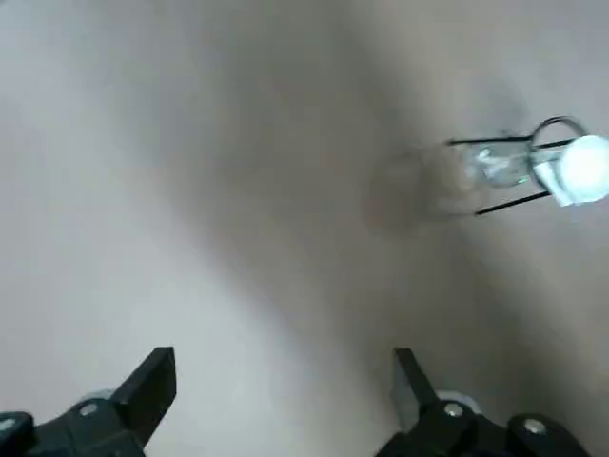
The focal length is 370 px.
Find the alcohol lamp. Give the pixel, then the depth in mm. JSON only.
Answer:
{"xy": [500, 166], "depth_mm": 518}

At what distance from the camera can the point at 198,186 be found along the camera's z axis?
17.61 inches

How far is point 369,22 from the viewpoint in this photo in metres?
0.46

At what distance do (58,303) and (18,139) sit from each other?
0.625 ft

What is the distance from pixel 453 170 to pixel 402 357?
434 mm

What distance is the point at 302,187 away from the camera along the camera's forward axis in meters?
0.47

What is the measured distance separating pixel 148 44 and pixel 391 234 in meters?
0.38

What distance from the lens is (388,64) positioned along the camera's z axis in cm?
47.3

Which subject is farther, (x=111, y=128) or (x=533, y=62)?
(x=533, y=62)

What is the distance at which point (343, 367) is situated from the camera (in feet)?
1.67

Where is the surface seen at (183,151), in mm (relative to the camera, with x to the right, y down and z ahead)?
(-147, -98, 440)

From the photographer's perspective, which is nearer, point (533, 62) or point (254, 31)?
point (254, 31)

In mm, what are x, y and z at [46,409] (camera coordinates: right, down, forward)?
(-315, 213, 443)

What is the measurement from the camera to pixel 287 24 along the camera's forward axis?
0.45m

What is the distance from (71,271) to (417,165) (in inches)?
17.76

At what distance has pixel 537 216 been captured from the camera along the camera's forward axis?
538mm

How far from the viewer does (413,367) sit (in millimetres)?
121

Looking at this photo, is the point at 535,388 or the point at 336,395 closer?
the point at 336,395
